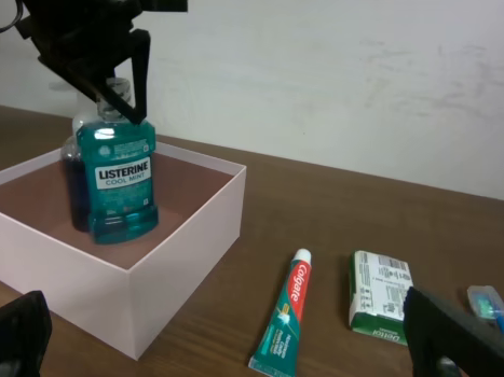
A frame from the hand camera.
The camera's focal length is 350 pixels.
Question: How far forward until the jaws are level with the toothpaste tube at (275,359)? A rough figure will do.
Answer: About 0.11 metres.

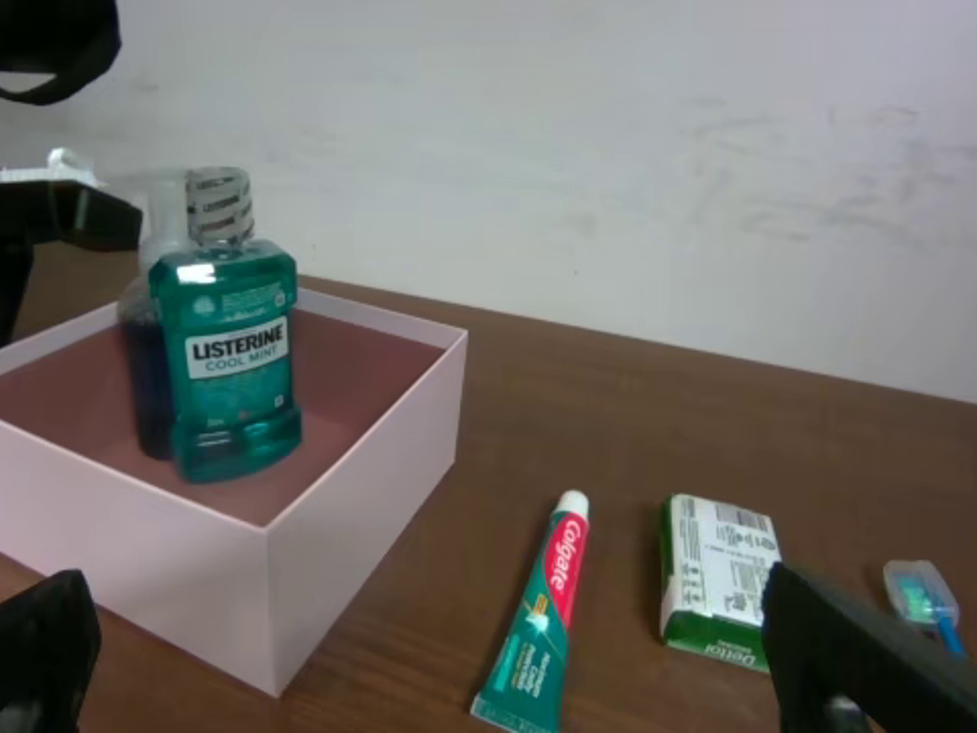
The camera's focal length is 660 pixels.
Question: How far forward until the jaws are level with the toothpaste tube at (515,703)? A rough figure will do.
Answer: About 0.11 metres.

